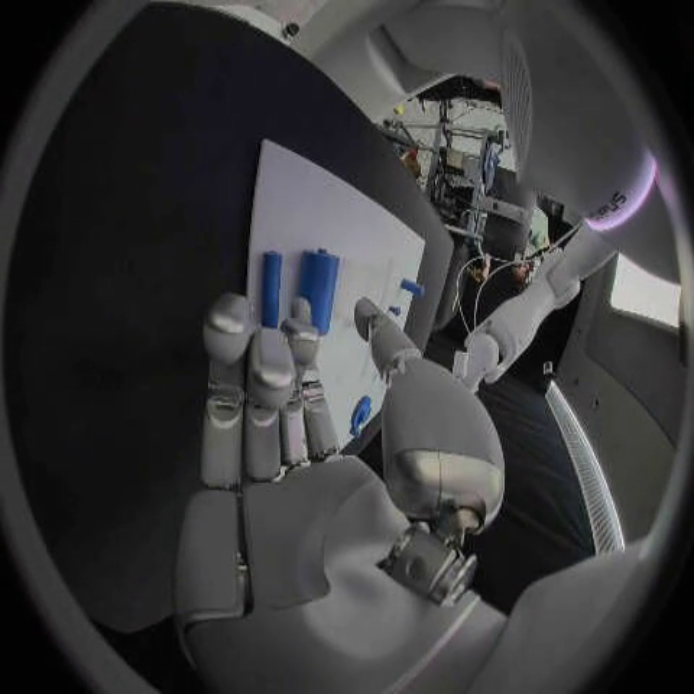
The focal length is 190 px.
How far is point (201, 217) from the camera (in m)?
0.098
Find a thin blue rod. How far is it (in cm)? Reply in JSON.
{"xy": [271, 288], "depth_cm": 13.6}
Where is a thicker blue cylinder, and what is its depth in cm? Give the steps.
Location: (320, 288)
Endpoints: (298, 288), (334, 293)
Size in the image = sqrt((334 - 298)^2 + (293 - 288)^2) = 36 px
Actual size ≈ 3.4 cm
Depth = focal length * actual size / size in the image = 190 * 3.4 / 36 = 17.9 cm
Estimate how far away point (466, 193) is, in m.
1.901
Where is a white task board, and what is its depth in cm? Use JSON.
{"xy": [304, 194], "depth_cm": 14.6}
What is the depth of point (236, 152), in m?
0.096
